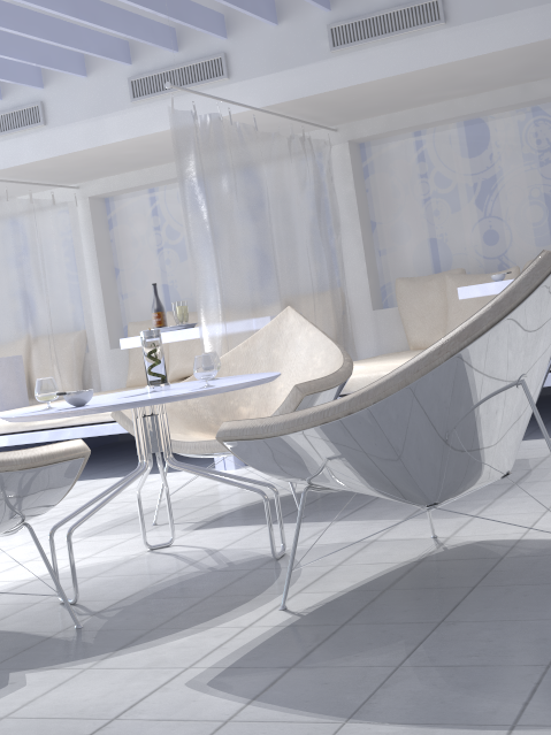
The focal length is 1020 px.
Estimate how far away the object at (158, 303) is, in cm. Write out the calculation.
Endpoints: (154, 282), (160, 328)
True size ≈ 29.2 cm
Size in the image = sqrt((160 - 154)^2 + (328 - 282)^2) = 46 px
Distance = focal length * true size / size in the image = 1020 * 29.2 / 46 = 647.5 cm
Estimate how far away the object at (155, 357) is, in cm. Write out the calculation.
Endpoints: (149, 329), (158, 386)
True size ≈ 17.5 cm
Size in the image = sqrt((158 - 149)^2 + (386 - 329)^2) = 58 px
Distance = focal length * true size / size in the image = 1020 * 17.5 / 58 = 307.8 cm
